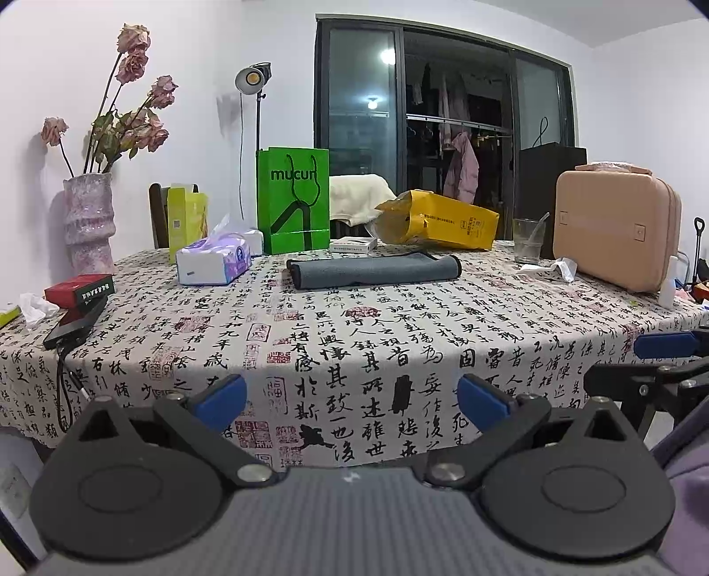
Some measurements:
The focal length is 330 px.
the small white box at 353,245 depth: 814 mm
nearest to cam (point 614,147|point 345,209): point 345,209
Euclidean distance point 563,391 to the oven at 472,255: not in frame
point 537,172 depth (from camera): 791 mm
the yellow bag at 443,219 range from camera: 786 mm
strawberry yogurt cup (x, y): not visible
tissue pack in frame: yes
